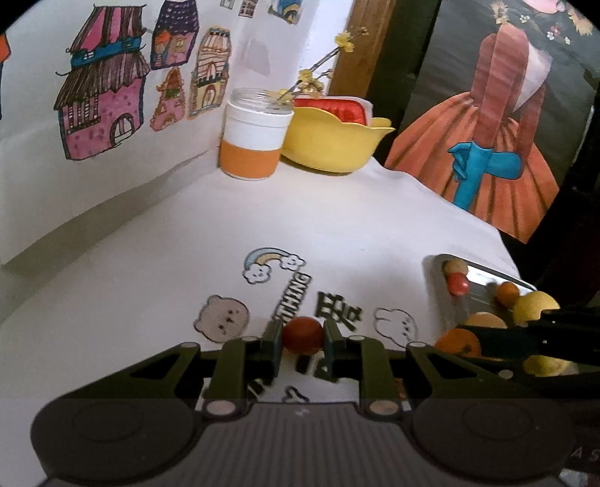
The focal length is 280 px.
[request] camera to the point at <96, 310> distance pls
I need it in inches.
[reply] 5.7
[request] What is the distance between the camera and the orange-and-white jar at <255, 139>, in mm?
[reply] 302
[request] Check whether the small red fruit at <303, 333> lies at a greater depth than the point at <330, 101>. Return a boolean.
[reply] False
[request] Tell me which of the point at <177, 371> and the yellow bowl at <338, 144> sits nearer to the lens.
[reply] point at <177, 371>
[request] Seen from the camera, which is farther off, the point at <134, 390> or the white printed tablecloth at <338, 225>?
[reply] white printed tablecloth at <338, 225>
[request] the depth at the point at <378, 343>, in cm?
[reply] 10.2
